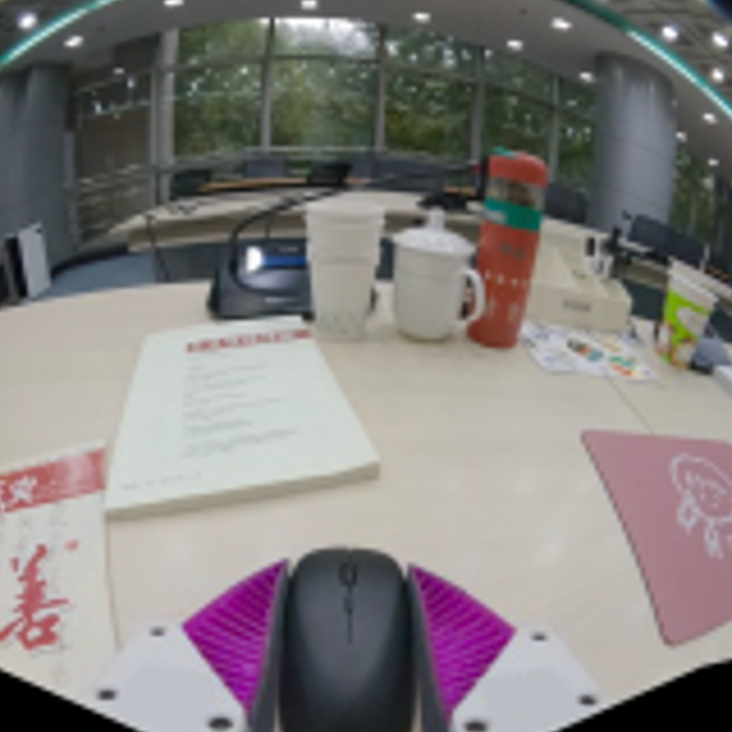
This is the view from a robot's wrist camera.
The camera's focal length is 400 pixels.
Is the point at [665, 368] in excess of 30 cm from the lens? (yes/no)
yes

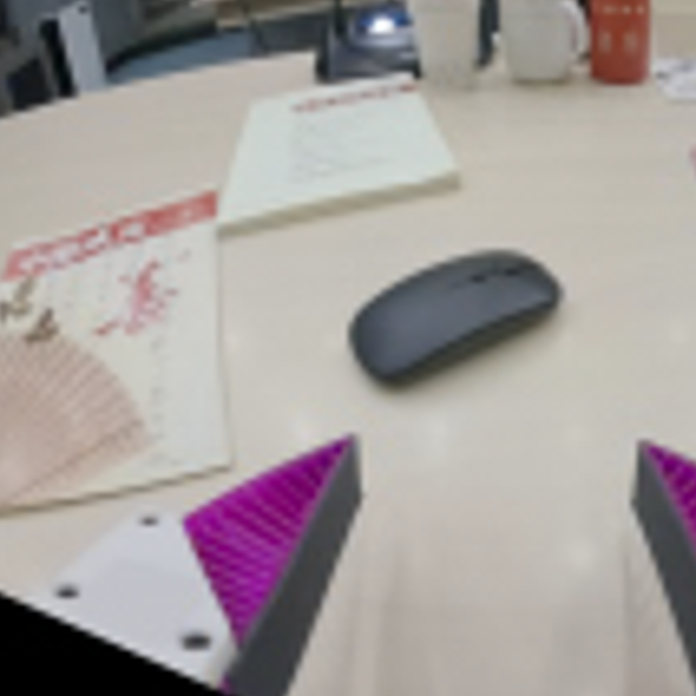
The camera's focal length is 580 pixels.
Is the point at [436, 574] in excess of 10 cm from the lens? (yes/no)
yes

